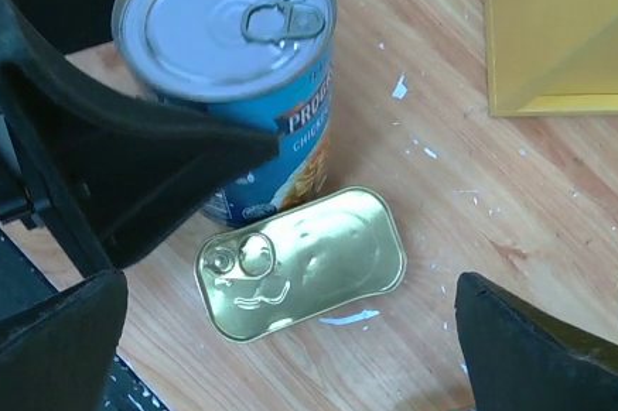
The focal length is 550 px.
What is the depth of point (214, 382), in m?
0.31
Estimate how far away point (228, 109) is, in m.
0.19
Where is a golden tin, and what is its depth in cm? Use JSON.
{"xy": [270, 274], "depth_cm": 27.0}
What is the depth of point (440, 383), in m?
0.31
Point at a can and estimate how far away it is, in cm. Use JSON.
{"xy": [224, 24], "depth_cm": 20.2}
